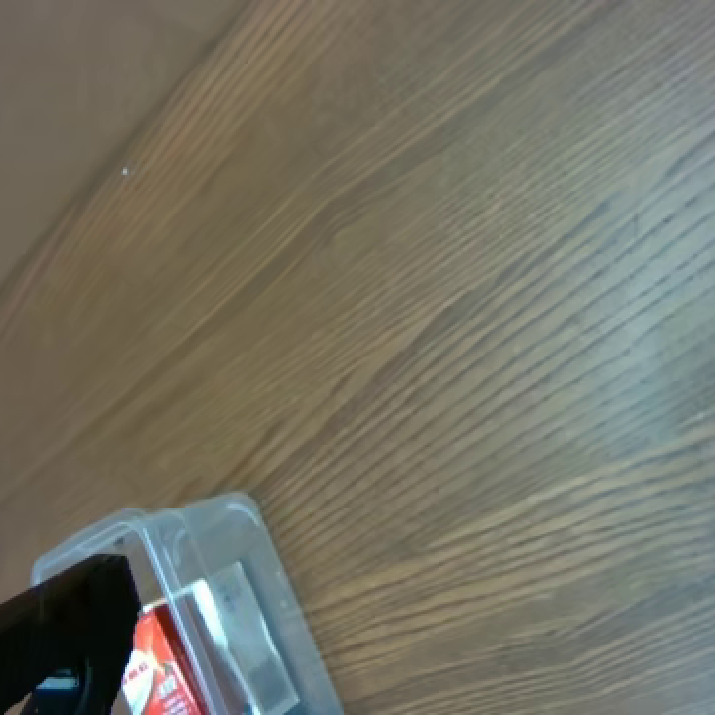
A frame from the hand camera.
What is the lateral distance, with direction, from the gripper tips to the container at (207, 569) in centimetres?
Answer: left by 14.6 cm
